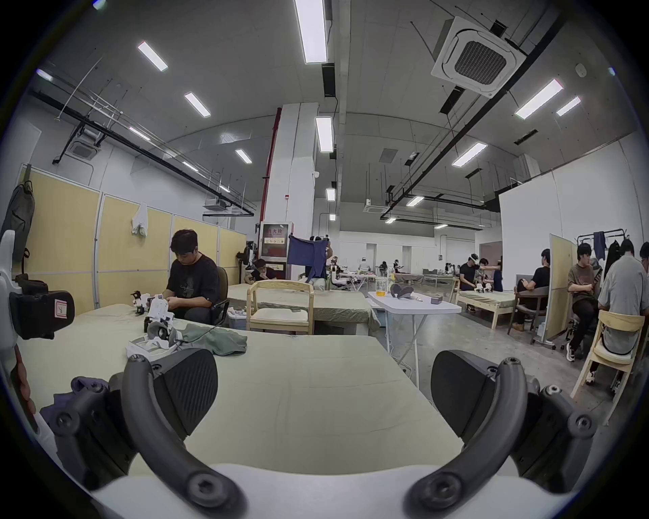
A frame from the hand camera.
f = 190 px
Guess how far the spot at (330,304) is from the lens.
Answer:
Looking through the camera, the spot at (330,304) is about 1.98 m away.
depth of the spot at (296,339)
Answer:
In camera coordinates, the spot at (296,339) has a depth of 0.98 m.
Is it the spot at (335,103) or the spot at (227,223) that's closer to the camera?
Answer:
Between the spot at (335,103) and the spot at (227,223), the one that comes first in depth is the spot at (335,103).
Relative to the camera, is the spot at (454,144) nearer than the spot at (378,251)? Return a boolean.
Answer:
true
